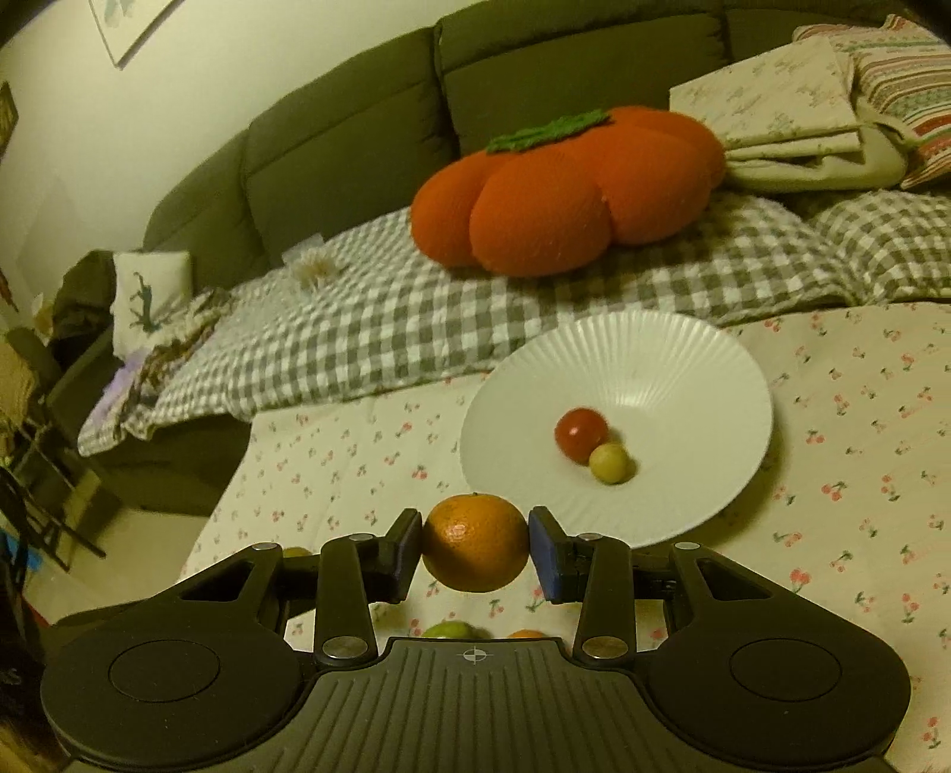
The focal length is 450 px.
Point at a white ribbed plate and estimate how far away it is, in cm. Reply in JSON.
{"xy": [684, 369], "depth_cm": 29.7}
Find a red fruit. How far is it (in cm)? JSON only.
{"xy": [580, 434], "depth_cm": 28.5}
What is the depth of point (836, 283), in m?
0.27
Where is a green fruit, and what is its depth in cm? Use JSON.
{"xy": [448, 629], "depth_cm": 22.5}
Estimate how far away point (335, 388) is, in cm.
47.5
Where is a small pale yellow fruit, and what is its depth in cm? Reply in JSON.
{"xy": [610, 462], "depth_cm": 26.6}
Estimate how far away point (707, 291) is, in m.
0.34
